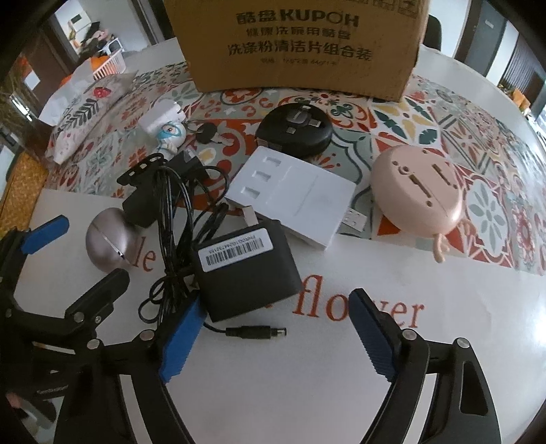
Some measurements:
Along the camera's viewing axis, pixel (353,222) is 136 mm out.
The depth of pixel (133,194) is 128 mm.
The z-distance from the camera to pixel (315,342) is 115 mm.
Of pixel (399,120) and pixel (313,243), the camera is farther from pixel (399,120).
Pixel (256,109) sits 181 mm from the camera.
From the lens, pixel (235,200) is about 131 mm away.
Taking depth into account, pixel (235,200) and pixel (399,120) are 184 mm apart.
